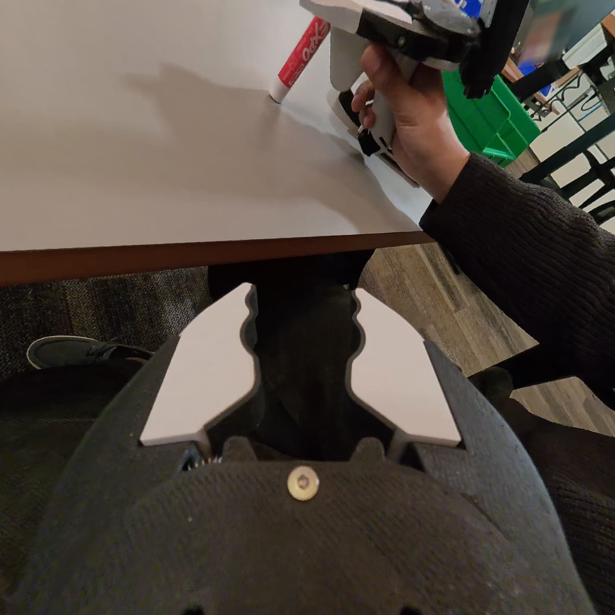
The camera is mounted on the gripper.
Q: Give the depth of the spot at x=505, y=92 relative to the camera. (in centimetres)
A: Approx. 52.6 centimetres.
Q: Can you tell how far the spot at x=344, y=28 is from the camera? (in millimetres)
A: Approx. 210 millimetres.
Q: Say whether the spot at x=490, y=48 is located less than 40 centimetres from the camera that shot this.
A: Yes.
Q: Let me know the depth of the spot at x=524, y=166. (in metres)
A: Approx. 4.030 metres.
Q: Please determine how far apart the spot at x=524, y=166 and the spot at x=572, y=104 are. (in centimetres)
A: Approx. 84.7 centimetres.
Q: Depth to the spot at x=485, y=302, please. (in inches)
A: Approx. 74.4 inches.
